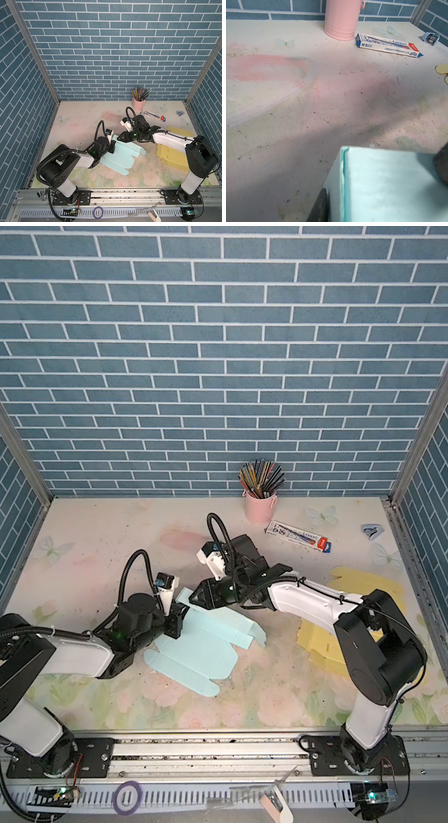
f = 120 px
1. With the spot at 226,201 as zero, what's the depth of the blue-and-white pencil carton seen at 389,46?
about 24.5 cm
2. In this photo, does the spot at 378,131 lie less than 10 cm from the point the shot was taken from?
no
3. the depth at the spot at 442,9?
about 56.1 cm
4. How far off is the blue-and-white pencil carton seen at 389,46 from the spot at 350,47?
about 11.0 cm
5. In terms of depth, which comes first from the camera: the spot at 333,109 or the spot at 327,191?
the spot at 327,191
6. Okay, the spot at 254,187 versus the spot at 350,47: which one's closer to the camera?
the spot at 254,187
